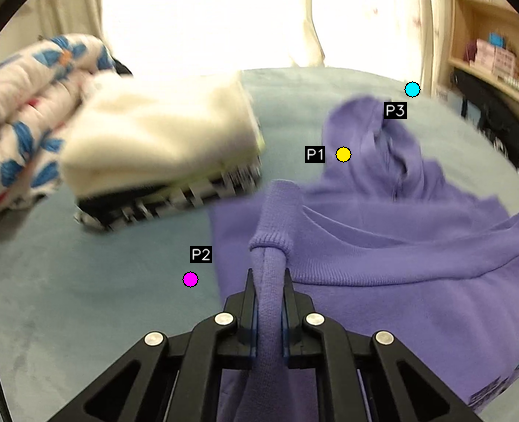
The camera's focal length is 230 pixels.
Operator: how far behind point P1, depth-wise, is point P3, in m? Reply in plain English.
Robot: It's 0.422m deeper.
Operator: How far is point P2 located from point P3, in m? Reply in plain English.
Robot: approx 1.138m
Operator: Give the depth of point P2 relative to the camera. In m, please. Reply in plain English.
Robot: About 0.224m from the camera.
